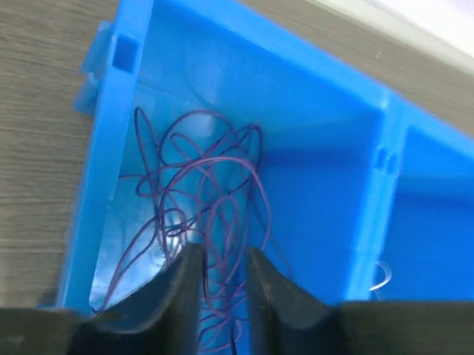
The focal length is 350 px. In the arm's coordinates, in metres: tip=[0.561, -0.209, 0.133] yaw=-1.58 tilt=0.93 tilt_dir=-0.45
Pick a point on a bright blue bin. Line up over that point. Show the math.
Bright blue bin: pixel (171, 57)
Where the gripper would land: (148, 228)
Offset right in the picture ≈ -0.010 m, after correcting for the viewing angle (in raw pixels, the point is right of the landing spot)
Offset up in the picture ≈ 0.091 m
Picture right, in the arm's axes = (cos(yaw), sin(yaw)) = (cos(-1.58), sin(-1.58)) = (-0.009, -1.000)
Picture up, in the arm's axes = (-sin(yaw), cos(yaw)) = (1.000, -0.009)
Move = offset right × picture right + offset up × picture up = -0.010 × (-0.009, -1.000) + 0.091 × (1.000, -0.009) = (0.091, 0.009) m
New position = tip + move = (0.561, -0.209) + (0.091, 0.009) = (0.652, -0.200) m
Distance to move = √(0.091² + 0.009²) = 0.091 m
Lined up before moving (within 0.02 m)? 0.091 ≥ 0.02, so no
